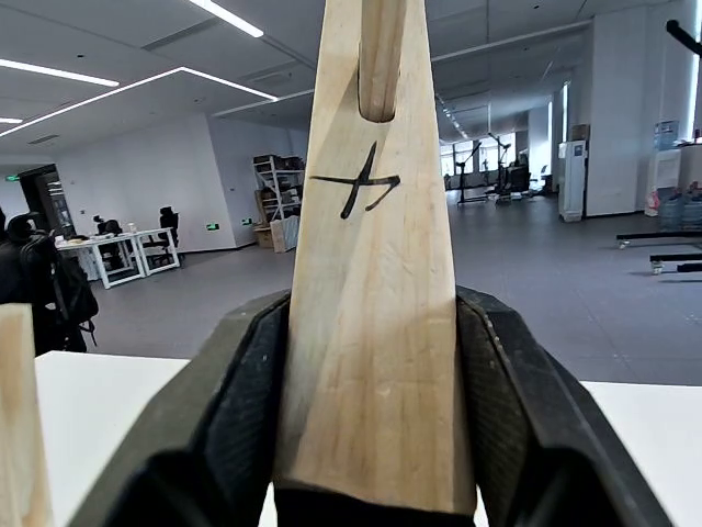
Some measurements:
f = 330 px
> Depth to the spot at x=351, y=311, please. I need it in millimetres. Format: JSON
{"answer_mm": 77}
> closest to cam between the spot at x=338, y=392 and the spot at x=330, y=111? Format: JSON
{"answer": "spot at x=338, y=392"}
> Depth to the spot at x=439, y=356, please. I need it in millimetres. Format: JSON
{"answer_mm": 74}
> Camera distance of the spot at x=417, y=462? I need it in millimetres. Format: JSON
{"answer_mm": 67}
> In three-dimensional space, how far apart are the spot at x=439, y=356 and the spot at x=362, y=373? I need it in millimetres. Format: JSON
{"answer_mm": 18}
